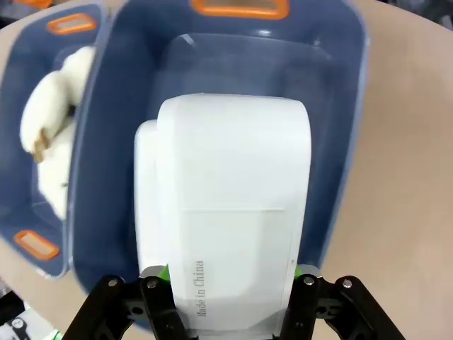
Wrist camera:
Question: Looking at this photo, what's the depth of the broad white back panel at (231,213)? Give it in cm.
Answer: It's 7.9 centimetres away.

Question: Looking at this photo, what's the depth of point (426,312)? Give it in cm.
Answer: It's 20.4 centimetres away.

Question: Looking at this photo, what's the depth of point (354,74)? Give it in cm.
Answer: It's 14.7 centimetres away.

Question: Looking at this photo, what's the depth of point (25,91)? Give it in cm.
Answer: It's 27.0 centimetres away.

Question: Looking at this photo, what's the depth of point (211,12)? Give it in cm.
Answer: It's 19.5 centimetres away.

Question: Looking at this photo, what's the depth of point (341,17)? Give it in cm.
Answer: It's 14.9 centimetres away.

